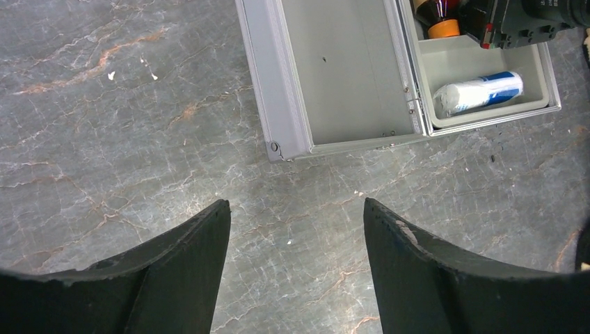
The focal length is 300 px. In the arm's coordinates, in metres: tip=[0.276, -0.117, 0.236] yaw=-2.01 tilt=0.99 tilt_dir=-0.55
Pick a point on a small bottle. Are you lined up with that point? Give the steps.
Small bottle: pixel (435, 20)
Spot straight below the gripper: (267, 201)
Gap right in the picture ≈ 0.161 m
Gap up in the picture ≈ 0.183 m
Picture right, in the arm's axes = (cos(yaw), sin(yaw)) = (cos(-2.01), sin(-2.01)) = (-0.425, -0.905)
Picture up, in the arm's axes = (-sin(yaw), cos(yaw)) = (0.905, -0.425)
Move = gap right × picture right + gap up × picture up = 0.161 × (-0.425, -0.905) + 0.183 × (0.905, -0.425) = (0.097, -0.223) m
Goal = tip + move = (0.276, -0.117) + (0.097, -0.223) = (0.373, -0.340) m
Distance to move = √(0.097² + (-0.223)²) = 0.243 m
Lined up (within 0.02 m)? 0.243 ≥ 0.02, so no
